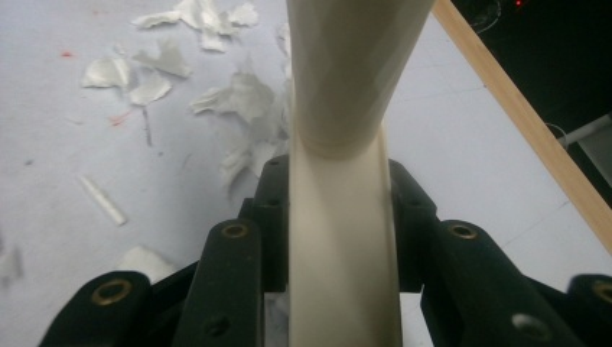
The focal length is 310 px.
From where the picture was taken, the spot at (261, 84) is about 19 cm away.
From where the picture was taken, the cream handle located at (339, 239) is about 8 cm away.
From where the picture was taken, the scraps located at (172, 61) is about 17 cm away.
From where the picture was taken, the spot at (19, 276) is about 11 cm away.
